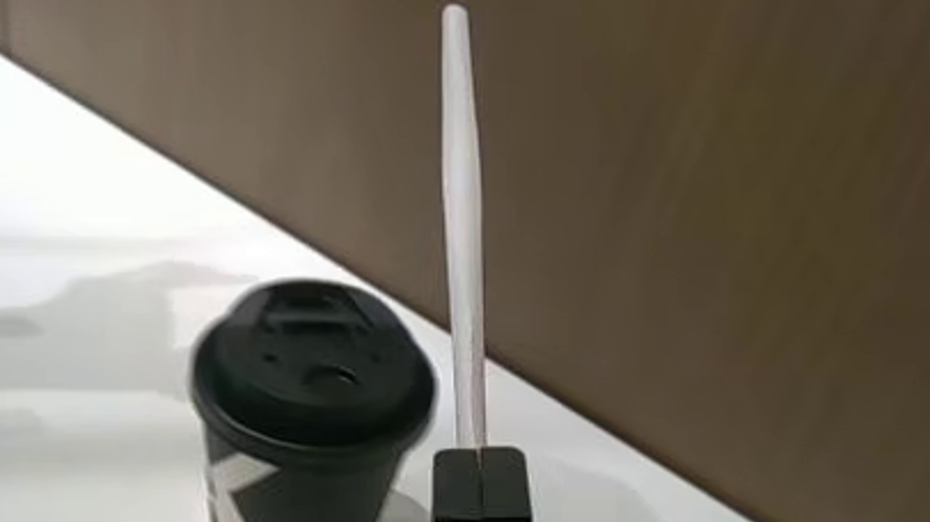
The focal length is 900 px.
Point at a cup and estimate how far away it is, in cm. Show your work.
Location: (310, 381)
Edge pixels: (207, 439), (418, 439)
Span in the image = 418 − 207 = 211 px
Physical span ≈ 7.2 cm
Distance = focal length × physical span / span in the image = 900 × 7.2 / 211 = 30.7 cm
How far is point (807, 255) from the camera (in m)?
0.385
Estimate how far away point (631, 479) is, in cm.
45.2
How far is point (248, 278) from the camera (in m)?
0.536
